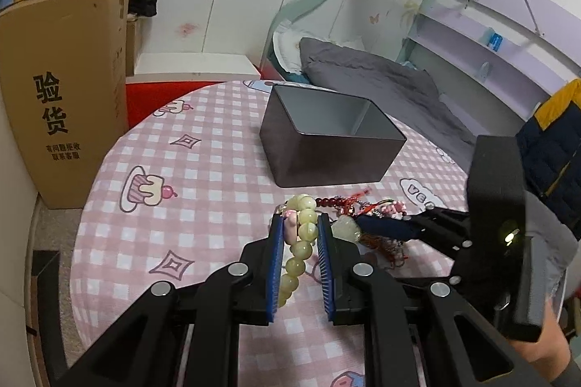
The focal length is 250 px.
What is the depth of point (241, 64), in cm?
126.3
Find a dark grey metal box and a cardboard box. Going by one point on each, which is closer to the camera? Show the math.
Dark grey metal box: at (318, 135), depth: about 21.9 cm
Cardboard box: at (133, 28), depth: about 76.1 cm
Comparison: 21.9 < 76.1
Closer to the camera: dark grey metal box
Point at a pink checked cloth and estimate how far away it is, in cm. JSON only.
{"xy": [197, 161], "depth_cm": 23.9}
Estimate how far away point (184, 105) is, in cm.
30.3
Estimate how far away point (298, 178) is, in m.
0.250
